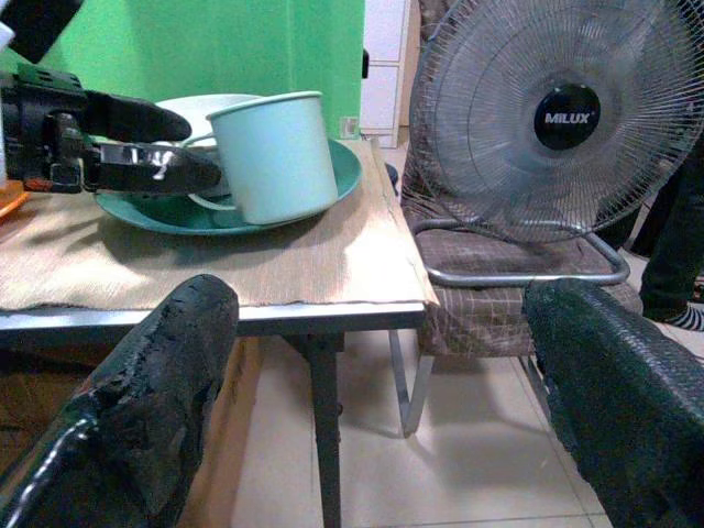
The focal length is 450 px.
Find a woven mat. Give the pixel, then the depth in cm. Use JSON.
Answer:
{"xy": [221, 259], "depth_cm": 33.1}

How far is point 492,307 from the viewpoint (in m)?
0.747

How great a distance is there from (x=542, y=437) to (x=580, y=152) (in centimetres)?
59.0

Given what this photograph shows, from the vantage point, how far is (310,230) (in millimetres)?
369

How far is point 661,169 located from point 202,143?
2.231 ft

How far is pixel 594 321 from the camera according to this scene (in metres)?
0.076

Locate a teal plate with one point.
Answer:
(340, 176)

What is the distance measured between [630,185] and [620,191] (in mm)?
16

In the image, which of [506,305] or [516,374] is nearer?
[506,305]

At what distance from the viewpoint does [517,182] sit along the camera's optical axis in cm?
70.1

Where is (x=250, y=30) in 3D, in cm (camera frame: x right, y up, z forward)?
(-11.1, 24.7, 48.4)

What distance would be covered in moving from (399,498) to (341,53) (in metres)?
0.762

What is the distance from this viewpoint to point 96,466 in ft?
0.182

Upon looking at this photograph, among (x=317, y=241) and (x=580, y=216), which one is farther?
(x=580, y=216)

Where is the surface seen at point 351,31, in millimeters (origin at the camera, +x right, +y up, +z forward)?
(-1, 248, 490)

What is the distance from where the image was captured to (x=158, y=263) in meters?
0.323

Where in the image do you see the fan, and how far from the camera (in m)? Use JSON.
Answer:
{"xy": [568, 116], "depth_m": 0.634}

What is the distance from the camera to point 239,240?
1.155 ft

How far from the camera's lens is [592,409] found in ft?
0.250

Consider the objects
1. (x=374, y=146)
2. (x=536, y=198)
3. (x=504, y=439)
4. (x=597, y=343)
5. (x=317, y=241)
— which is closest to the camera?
(x=597, y=343)
